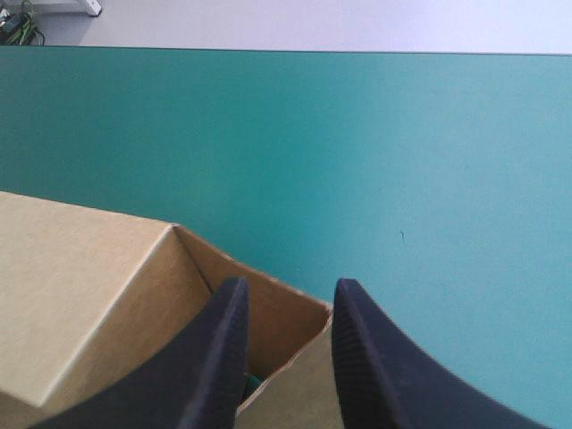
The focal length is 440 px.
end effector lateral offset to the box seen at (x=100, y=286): 91 millimeters to the left.
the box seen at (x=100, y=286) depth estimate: 217 millimeters.
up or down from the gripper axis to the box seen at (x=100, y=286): Down.
